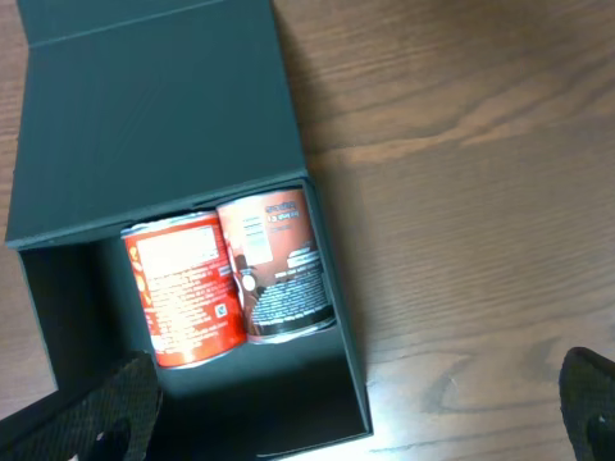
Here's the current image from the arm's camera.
the red cylindrical tin can near (174, 247) overall length (centimetres): 9.9
max dimension of the brown can near (267, 219) (centimetres): 9.9
straight-line distance the red cylindrical tin can near (174, 247) to the brown can near (267, 219) (centimetres): 6.6
the brown can near (267, 219) width estimate (centimetres): 6.1
